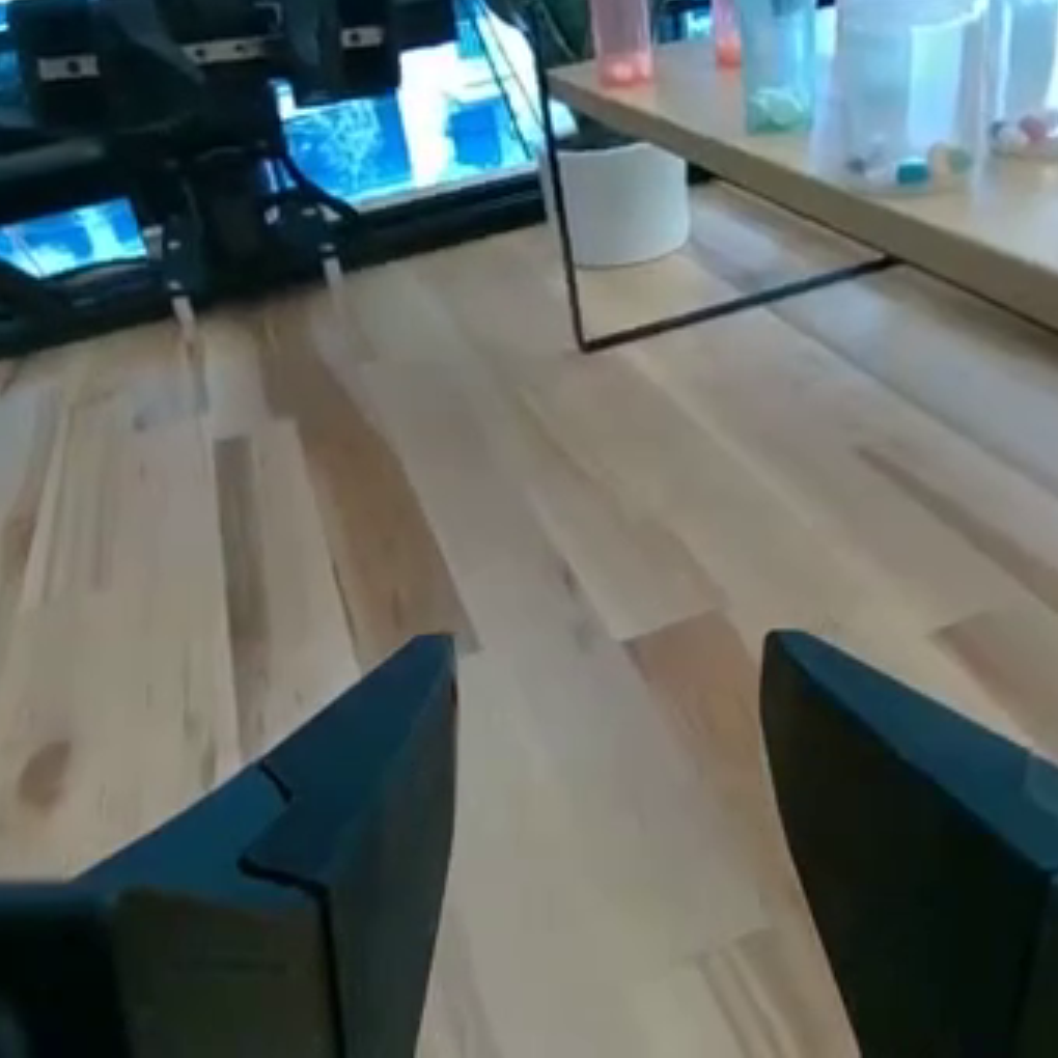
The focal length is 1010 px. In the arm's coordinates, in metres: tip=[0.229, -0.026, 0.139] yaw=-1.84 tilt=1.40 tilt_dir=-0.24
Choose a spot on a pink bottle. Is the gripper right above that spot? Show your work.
Pink bottle: pixel (630, 66)
Spot straight below the gripper: below the picture
Gap right in the picture ≈ 0.033 m
Gap up in the picture ≈ 0.374 m
Picture right, in the arm's axes = (cos(yaw), sin(yaw)) = (cos(-1.84), sin(-1.84)) = (-0.266, -0.964)
Picture up, in the arm's axes = (-sin(yaw), cos(yaw)) = (0.964, -0.266)
Move = gap right * picture right + gap up * picture up = 0.033 * (-0.266, -0.964) + 0.374 * (0.964, -0.266) = (0.352, -0.131) m
New position = tip + move = (0.229, -0.026) + (0.352, -0.131) = (0.581, -0.157) m
Length of the move = sqrt(0.352^2 + (-0.131)^2) = 0.376 m
Lined up (within 0.02 m)? 0.376 >= 0.02, so no
